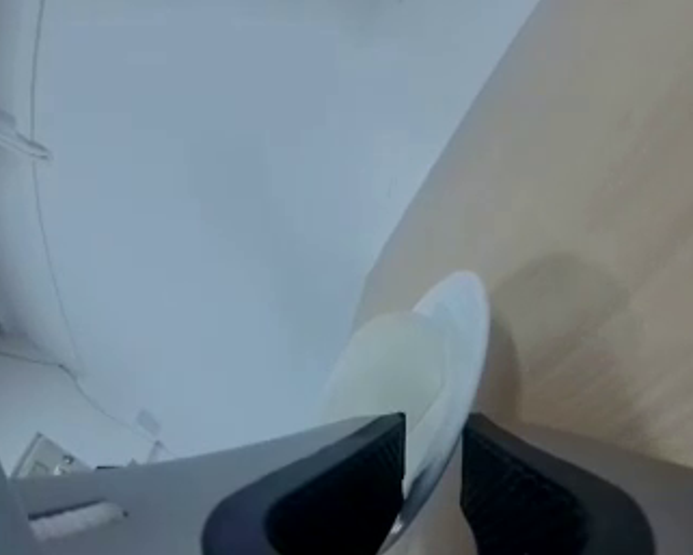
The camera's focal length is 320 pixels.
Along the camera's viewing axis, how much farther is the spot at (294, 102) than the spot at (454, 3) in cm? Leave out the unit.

20.1

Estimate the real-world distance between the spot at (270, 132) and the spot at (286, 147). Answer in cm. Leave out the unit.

4.8

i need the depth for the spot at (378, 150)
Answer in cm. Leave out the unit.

65.3

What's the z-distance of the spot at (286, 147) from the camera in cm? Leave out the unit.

71.8

